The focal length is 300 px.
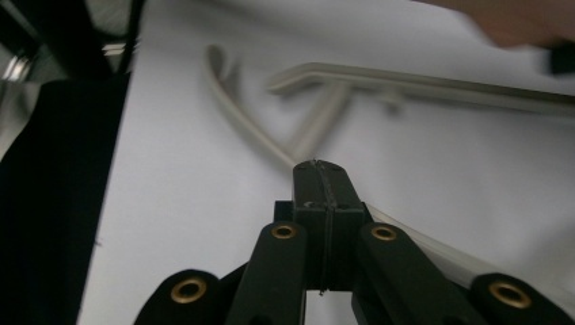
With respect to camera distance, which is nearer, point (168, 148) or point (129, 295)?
point (129, 295)

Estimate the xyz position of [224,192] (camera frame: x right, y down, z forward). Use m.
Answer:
(-0.031, 0.015, 0.148)

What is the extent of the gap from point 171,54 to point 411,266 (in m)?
0.19

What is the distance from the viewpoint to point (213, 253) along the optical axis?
13.3cm

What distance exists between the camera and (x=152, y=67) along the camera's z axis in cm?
18.8

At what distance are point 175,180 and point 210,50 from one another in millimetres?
90

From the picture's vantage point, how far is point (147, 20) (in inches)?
8.20

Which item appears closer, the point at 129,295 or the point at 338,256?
the point at 338,256

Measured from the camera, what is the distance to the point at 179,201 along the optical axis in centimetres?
14.7

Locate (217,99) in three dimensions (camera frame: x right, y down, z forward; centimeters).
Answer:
(-4.1, -3.7, 17.3)

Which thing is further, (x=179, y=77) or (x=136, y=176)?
(x=179, y=77)

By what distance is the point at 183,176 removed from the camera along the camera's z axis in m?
0.15

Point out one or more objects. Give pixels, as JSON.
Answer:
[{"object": "hanger", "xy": [258, 136]}]

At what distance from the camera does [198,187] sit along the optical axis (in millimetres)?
150

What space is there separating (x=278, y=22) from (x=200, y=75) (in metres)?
0.07

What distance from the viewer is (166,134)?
0.538 ft

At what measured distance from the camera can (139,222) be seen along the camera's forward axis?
143mm

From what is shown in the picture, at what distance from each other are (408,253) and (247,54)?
0.532ft
